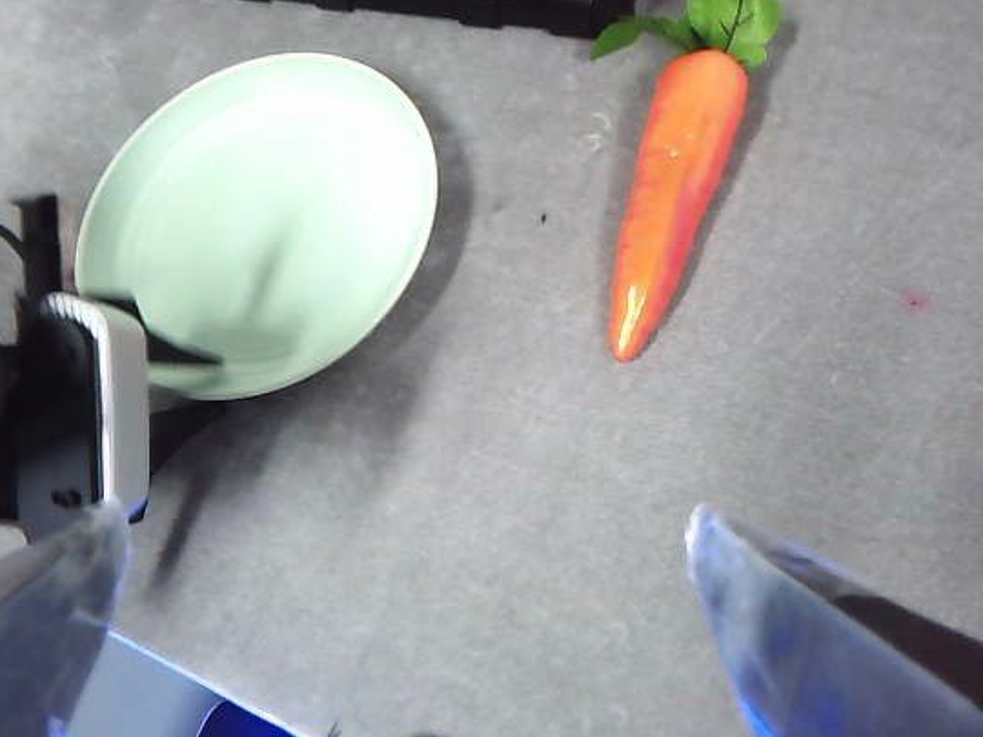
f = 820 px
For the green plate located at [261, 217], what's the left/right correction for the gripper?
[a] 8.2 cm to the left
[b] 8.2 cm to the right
a
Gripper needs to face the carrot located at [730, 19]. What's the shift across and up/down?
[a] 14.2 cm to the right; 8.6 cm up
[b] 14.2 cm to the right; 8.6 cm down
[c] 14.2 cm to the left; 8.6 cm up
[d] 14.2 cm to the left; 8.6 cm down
a
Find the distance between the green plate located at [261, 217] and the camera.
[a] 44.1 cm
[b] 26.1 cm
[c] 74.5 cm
a
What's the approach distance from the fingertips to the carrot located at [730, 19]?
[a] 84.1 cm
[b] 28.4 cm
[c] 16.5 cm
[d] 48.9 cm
b
